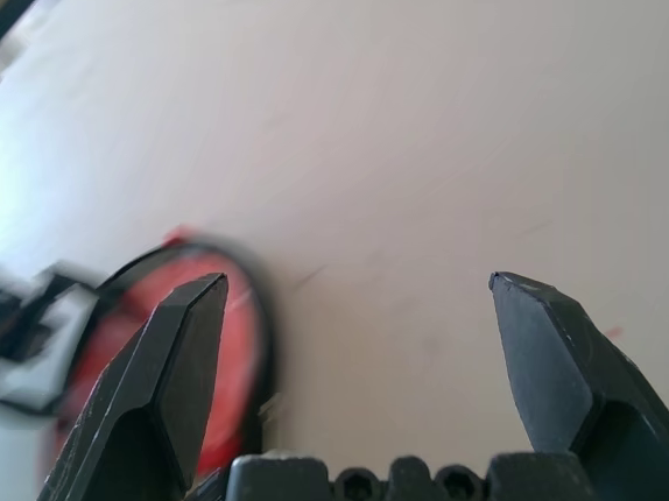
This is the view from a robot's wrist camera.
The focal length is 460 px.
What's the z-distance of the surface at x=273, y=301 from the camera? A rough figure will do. Roughly 11 inches.
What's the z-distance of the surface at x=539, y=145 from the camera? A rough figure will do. Roughly 10 inches.
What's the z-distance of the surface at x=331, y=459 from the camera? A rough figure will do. Roughly 9 inches.
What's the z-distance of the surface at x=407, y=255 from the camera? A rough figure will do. Roughly 10 inches.
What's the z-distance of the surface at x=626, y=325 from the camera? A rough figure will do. Roughly 8 inches.
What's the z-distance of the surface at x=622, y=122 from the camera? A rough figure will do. Roughly 10 inches.
